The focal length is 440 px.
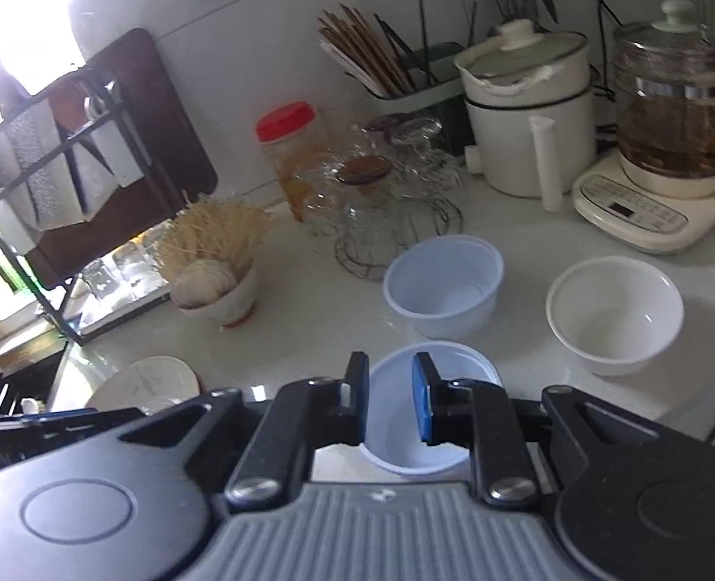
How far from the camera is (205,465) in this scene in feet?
0.225

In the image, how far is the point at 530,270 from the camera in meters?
0.447

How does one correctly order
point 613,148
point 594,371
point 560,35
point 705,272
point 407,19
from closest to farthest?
point 594,371
point 705,272
point 560,35
point 613,148
point 407,19

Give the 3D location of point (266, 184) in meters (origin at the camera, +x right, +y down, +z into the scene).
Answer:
(-0.160, -0.182, 0.736)

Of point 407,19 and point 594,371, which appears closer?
point 594,371

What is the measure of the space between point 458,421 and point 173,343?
1.814 ft

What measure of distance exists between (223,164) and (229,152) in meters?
0.024

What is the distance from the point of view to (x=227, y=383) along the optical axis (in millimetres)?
479

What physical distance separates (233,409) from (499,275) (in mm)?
342

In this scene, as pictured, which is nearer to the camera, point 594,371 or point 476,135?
point 594,371

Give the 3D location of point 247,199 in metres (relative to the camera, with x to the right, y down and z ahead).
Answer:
(-0.197, -0.159, 0.747)

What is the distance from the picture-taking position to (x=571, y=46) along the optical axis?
400 mm

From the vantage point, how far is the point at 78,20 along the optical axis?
19.63 inches

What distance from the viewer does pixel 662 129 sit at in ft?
1.164

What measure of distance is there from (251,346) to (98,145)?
0.342 m

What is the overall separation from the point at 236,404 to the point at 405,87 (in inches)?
23.42

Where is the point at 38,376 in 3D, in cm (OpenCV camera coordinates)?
(-64.1, 18.5, 69.7)

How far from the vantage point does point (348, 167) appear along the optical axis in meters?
0.455

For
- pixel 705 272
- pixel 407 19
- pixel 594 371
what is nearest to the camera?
pixel 594 371

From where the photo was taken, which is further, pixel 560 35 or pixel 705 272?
pixel 560 35

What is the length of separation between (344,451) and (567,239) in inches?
13.09

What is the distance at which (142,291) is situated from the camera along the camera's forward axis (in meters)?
0.687

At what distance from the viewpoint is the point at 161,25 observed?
1.768 ft
